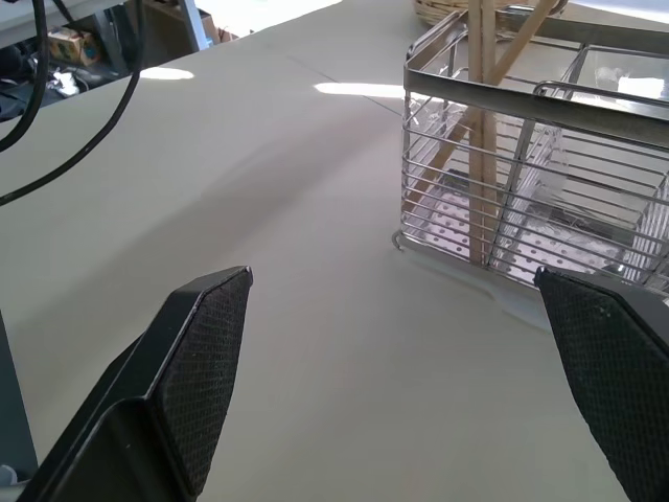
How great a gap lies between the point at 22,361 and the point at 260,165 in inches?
9.66

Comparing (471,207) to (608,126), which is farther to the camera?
(471,207)

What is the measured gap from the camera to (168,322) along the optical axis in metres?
0.068

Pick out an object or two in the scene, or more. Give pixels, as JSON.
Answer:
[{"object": "wire basket", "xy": [523, 178]}]

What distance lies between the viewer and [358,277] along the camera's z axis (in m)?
0.299

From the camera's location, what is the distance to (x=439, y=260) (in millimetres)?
302

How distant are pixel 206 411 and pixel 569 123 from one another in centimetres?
17.8

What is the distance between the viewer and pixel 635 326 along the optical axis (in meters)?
0.067

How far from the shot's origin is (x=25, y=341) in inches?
11.10

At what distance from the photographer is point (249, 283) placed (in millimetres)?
104

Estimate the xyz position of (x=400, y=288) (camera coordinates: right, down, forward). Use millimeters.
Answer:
(49, 26, 291)

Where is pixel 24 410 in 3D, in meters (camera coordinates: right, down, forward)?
(-0.190, 0.098, 0.250)

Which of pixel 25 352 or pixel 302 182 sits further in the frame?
pixel 302 182

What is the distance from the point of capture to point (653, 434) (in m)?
0.062

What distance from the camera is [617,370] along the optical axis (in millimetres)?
70

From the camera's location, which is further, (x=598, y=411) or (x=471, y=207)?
(x=471, y=207)

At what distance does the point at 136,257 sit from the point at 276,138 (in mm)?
190

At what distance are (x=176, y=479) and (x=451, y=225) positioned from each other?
27.1 cm
